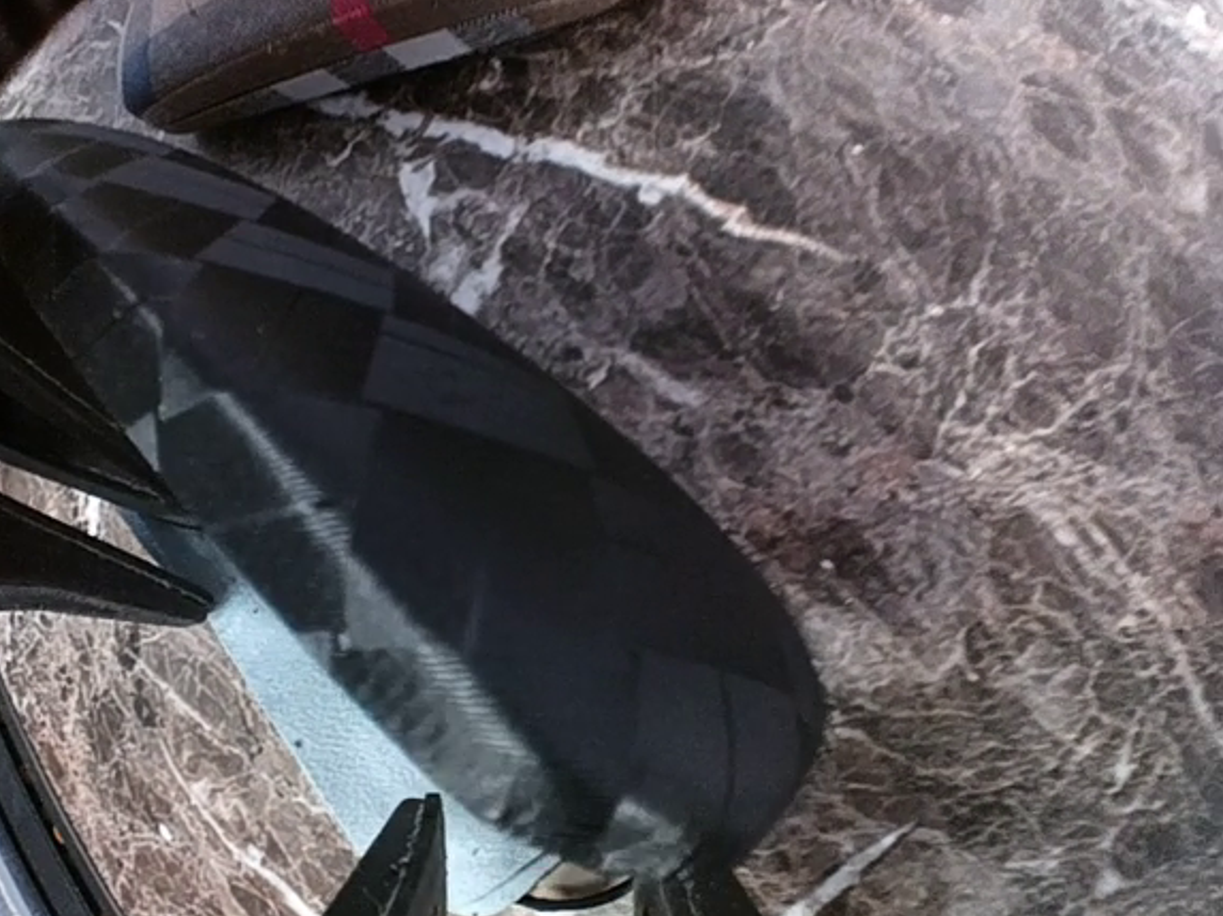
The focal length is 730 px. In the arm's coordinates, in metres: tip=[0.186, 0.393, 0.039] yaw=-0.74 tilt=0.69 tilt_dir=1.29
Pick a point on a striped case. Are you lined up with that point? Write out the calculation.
Striped case: at (242, 30)
Where the gripper would land if lowered straight down: (595, 780)
Offset right in the picture ~ -0.069 m
Offset up in the picture ~ 0.154 m
Picture right, in the arm's axes = (cos(yaw), sin(yaw)) = (cos(-0.74), sin(-0.74)) = (0.738, -0.674)
Picture up, in the arm's axes = (-sin(yaw), cos(yaw)) = (0.674, 0.738)
Move = offset right * picture right + offset up * picture up = -0.069 * (0.738, -0.674) + 0.154 * (0.674, 0.738) = (0.053, 0.160) m
New position = tip + move = (0.186, 0.393) + (0.053, 0.160) = (0.239, 0.553) m
Distance to move = sqrt(0.053**2 + 0.160**2) = 0.169 m
Lined up (within 0.02 m)? 0.169 >= 0.02, so no
